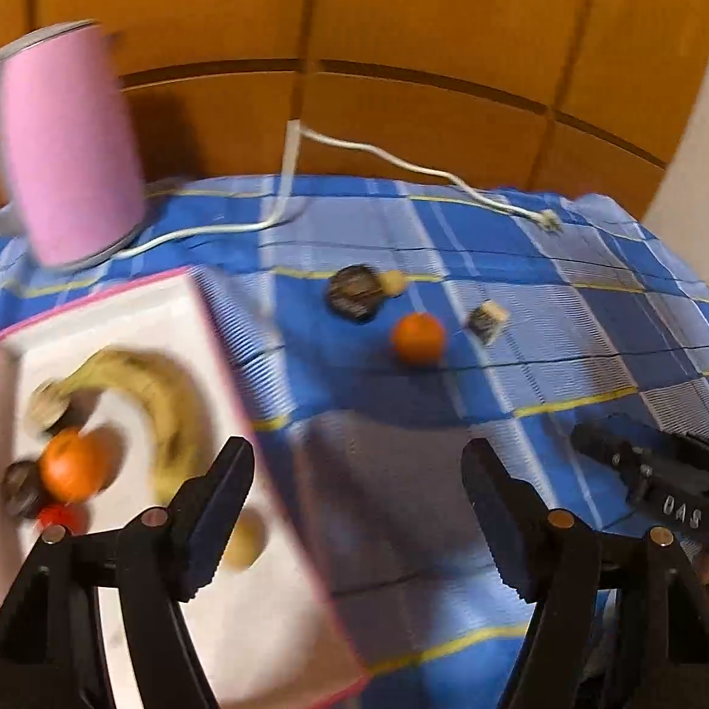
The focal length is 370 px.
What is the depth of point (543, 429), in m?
0.25
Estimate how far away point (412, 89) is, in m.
0.41
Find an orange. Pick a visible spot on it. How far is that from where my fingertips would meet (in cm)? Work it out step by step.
Where the fingertips would meet: pixel (356, 440), depth ≈ 13.1 cm
Orange: pixel (419, 337), depth ≈ 25.7 cm
Ahead = object depth − fingertip depth = 25.7 − 13.1 = 12.6 cm
Right of the fingertips ≈ 4.3 cm
Down from the fingertips ≈ -3.8 cm
Total distance = √(ahead² + right² + down²) = √(12.6² + 4.3² + (-3.8)²) = 13.8 cm
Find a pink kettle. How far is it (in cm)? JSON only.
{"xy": [64, 148], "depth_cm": 20.8}
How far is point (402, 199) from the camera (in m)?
0.44
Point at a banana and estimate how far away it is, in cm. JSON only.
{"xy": [152, 379], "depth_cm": 19.6}
